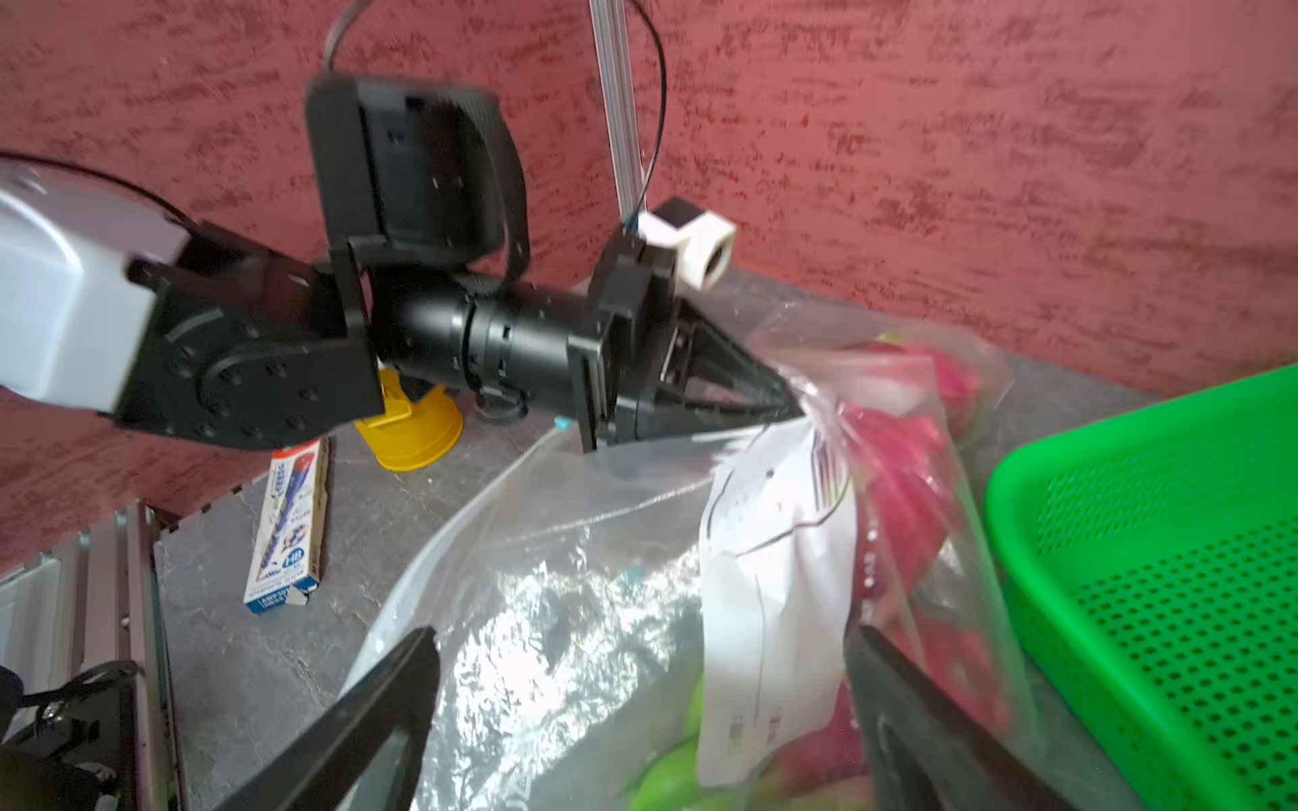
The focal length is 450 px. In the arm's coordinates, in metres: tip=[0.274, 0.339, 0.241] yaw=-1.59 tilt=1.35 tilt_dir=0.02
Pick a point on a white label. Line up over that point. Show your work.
White label: pixel (773, 547)
Going straight down, the gripper lands: below the image
Gap right in the image ≈ 0.038 m
Gap up in the image ≈ 0.048 m
Image right, in the arm's axes = (cos(yaw), sin(yaw)) = (cos(-1.59), sin(-1.59)) = (-0.019, -1.000)
Image up, in the arm's axes = (-sin(yaw), cos(yaw)) = (1.000, -0.019)
Move = gap right * image right + gap up * image up = 0.038 * (-0.019, -1.000) + 0.048 * (1.000, -0.019) = (0.047, -0.039) m
Target = tip + move = (0.274, 0.339) + (0.047, -0.039) = (0.321, 0.300) m
Distance to move = sqrt(0.047^2 + (-0.039)^2) = 0.061 m
Lined up already (within 0.02 m)? 0.061 >= 0.02, so no
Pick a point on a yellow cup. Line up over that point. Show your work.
Yellow cup: pixel (410, 436)
Going straight down, the gripper lands: below the image
Gap right in the image ≈ -0.255 m
Gap up in the image ≈ 0.274 m
Image right, in the arm's axes = (cos(yaw), sin(yaw)) = (cos(-1.59), sin(-1.59)) = (-0.019, -1.000)
Image up, in the arm's axes = (-sin(yaw), cos(yaw)) = (1.000, -0.019)
Move = gap right * image right + gap up * image up = -0.255 * (-0.019, -1.000) + 0.274 * (1.000, -0.019) = (0.279, 0.250) m
Target = tip + move = (0.274, 0.339) + (0.279, 0.250) = (0.553, 0.589) m
Distance to move = sqrt(0.279^2 + 0.250^2) = 0.375 m
Lined up already (within 0.02 m)? 0.375 >= 0.02, so no
